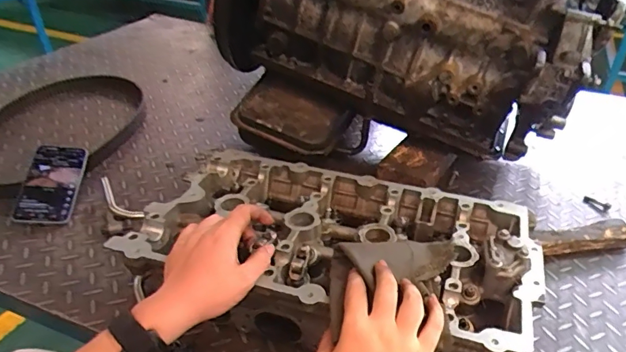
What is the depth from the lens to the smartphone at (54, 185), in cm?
73.4
